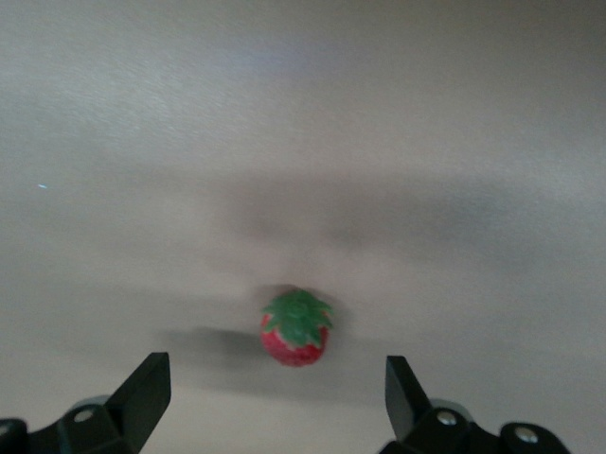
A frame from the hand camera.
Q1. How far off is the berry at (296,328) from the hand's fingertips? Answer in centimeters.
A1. Something like 2.4 centimeters.

